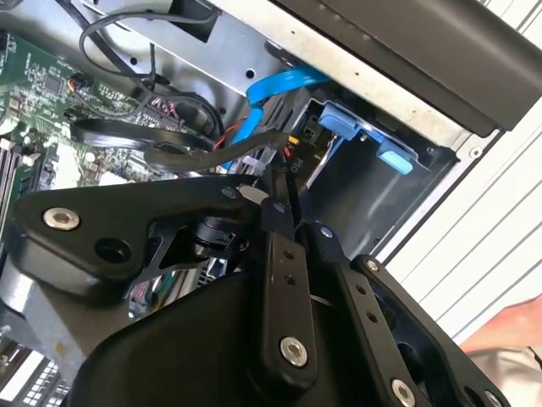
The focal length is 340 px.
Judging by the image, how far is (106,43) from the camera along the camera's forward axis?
0.885 feet

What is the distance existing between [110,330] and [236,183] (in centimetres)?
7.0

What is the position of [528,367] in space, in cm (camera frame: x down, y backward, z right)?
(35.4, -71.1, 55.2)

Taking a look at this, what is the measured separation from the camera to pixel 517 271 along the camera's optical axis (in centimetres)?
36.7

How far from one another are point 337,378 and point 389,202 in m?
0.128

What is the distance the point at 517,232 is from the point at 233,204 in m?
0.353

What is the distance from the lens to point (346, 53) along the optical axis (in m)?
0.124

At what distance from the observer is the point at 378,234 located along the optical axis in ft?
0.580

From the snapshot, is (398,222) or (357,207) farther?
(357,207)

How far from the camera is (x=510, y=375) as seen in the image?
26.15 inches

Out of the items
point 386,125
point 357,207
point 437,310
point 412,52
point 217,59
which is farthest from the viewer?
point 437,310

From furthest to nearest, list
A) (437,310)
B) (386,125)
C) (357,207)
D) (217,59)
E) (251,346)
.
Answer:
1. (437,310)
2. (357,207)
3. (217,59)
4. (386,125)
5. (251,346)

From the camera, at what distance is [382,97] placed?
0.130m

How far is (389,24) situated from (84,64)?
25.9 cm

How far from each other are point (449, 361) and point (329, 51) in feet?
0.348

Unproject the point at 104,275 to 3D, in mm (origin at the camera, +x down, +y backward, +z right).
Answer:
(14, -66, -33)

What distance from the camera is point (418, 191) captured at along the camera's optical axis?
0.160 m

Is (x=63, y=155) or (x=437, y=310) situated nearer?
(x=63, y=155)

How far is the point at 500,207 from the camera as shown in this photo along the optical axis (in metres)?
0.328

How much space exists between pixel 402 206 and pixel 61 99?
0.283 meters

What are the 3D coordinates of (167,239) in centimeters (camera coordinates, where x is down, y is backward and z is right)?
(1.1, -9.6, -3.0)

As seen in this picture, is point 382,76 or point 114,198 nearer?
point 114,198

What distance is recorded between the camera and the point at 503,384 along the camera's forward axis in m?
0.640
